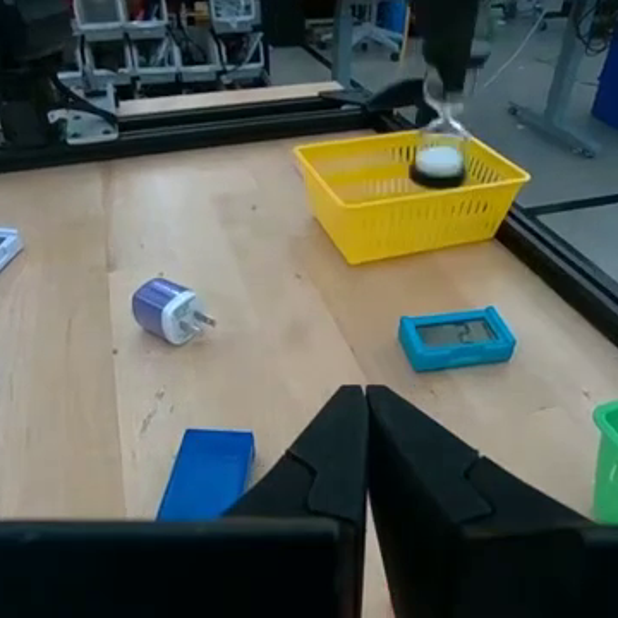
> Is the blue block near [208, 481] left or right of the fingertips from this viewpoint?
left
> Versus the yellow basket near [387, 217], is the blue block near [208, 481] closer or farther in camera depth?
closer
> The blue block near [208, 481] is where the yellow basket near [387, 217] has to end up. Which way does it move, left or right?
left
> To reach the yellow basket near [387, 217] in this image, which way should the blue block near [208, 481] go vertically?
up
